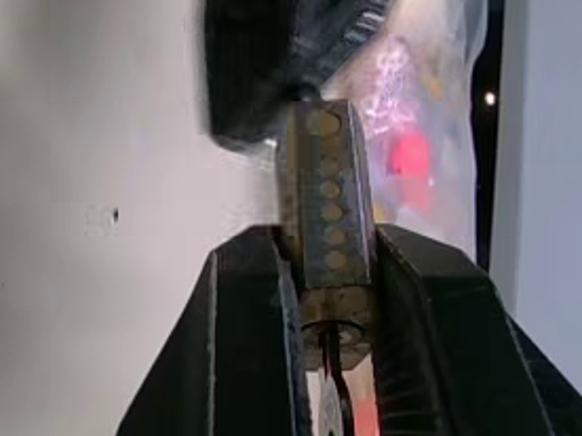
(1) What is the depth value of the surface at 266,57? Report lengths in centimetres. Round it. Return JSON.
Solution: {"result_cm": 11}
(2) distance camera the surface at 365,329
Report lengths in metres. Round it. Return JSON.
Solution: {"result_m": 0.09}
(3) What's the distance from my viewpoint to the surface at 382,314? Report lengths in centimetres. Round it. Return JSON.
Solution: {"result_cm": 9}
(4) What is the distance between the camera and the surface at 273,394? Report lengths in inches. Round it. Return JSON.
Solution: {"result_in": 3}
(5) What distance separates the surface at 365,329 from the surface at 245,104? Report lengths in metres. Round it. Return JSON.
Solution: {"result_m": 0.04}
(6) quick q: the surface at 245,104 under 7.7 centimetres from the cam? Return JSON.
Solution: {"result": false}
